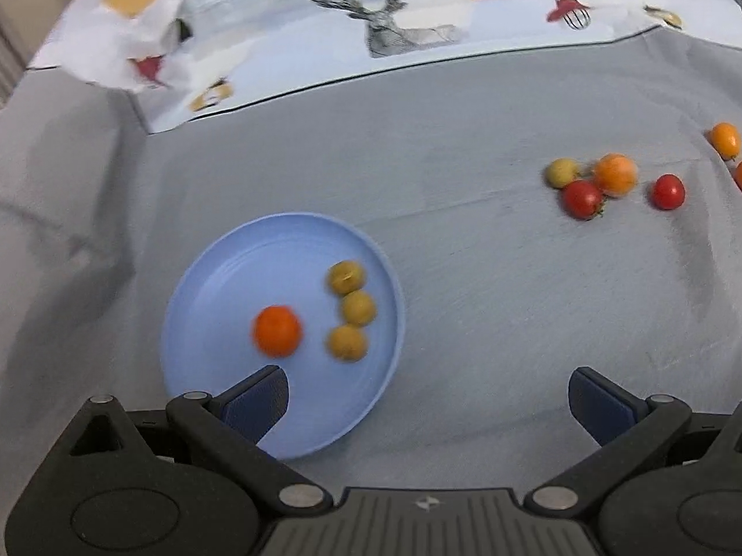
- Tap the red tomato at (x=582, y=199) on its right side, camera view. Does the red tomato at (x=582, y=199) end up farther or closer, relative to the orange fruit at (x=277, y=329)?
= closer
- If a tape measure were stretched from the red tomato at (x=582, y=199) to the orange fruit at (x=277, y=329), which way would it unroll in the image, left or right?
= left
